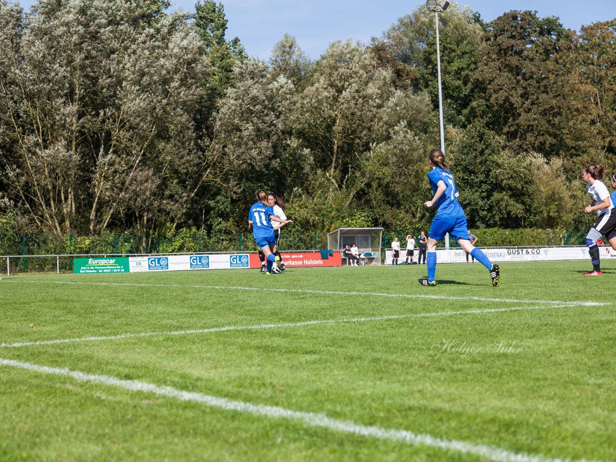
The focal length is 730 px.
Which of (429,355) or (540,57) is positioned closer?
(429,355)

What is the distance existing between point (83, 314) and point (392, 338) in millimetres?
4096

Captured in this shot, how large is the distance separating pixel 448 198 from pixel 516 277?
3441 mm

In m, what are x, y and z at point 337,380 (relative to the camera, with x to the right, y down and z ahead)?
(0.17, 0.85, 4.15)

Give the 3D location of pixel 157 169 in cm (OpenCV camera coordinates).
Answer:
(-817, -335, 3929)

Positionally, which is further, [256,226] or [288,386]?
[256,226]

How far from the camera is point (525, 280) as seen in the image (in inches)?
521

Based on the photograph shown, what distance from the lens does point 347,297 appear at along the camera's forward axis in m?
9.86

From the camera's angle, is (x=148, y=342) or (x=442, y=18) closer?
(x=148, y=342)

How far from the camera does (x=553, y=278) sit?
13.7 meters

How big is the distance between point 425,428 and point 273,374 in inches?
55.8

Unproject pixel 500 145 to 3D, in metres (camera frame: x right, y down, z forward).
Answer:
(13.22, -5.89, 50.03)

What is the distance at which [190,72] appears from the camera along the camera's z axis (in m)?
40.1

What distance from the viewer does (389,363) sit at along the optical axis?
466 centimetres

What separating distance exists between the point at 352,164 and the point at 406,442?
1763 inches

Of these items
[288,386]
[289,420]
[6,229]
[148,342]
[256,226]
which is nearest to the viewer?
[289,420]

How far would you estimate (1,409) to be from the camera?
3.60m

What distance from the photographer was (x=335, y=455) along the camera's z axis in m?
2.78

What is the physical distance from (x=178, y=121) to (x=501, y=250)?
19015 millimetres

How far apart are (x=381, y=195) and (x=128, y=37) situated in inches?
704

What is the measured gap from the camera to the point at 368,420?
10.7 feet

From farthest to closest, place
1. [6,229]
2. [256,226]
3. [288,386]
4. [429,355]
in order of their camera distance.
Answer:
[6,229]
[256,226]
[429,355]
[288,386]

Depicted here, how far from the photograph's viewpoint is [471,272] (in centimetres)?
1845
